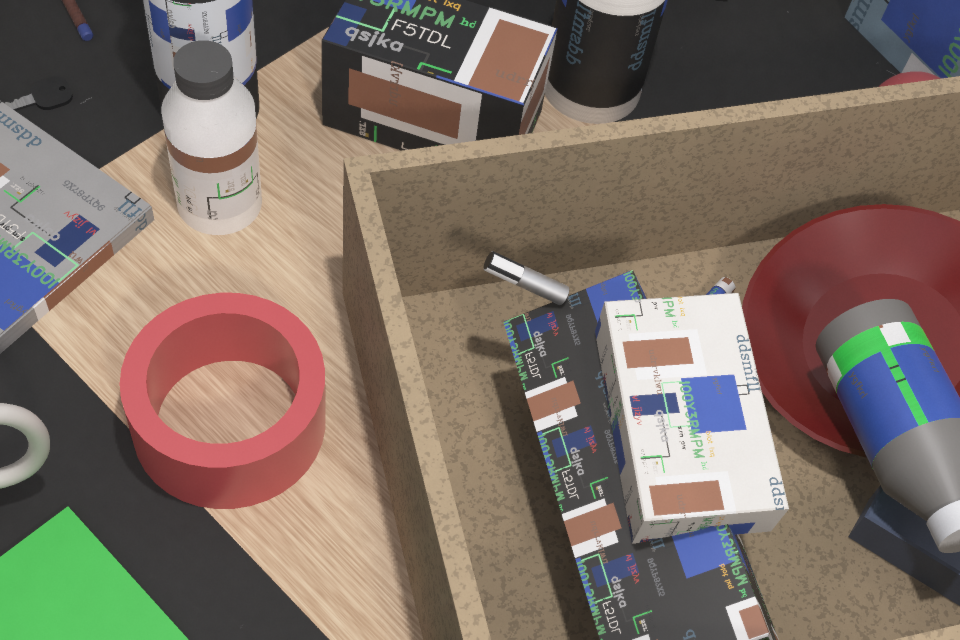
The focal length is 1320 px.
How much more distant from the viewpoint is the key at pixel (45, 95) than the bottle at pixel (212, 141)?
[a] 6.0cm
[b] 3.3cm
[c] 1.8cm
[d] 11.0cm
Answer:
d
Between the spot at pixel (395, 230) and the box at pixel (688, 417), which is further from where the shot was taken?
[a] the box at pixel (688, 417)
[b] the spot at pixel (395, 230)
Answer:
b
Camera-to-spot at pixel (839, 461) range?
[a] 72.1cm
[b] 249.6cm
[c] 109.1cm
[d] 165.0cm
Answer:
a
